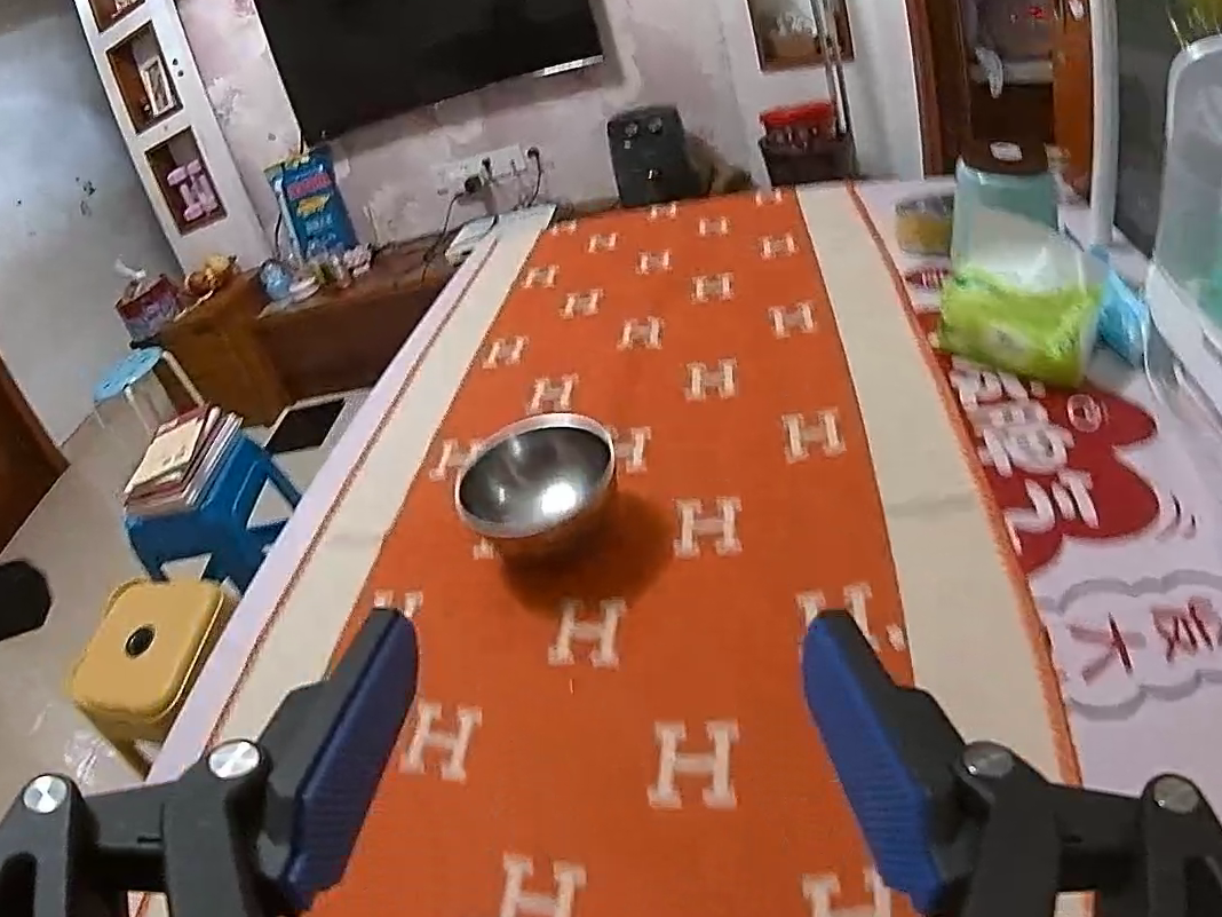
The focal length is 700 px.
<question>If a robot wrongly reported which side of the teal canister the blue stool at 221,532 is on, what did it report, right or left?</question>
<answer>Right.</answer>
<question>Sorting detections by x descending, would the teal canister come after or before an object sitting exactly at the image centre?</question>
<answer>Before.</answer>
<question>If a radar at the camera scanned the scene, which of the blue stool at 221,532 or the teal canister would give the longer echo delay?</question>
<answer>The blue stool.</answer>
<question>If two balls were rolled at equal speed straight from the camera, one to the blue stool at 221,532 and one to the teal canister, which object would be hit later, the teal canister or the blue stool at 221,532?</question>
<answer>The blue stool.</answer>
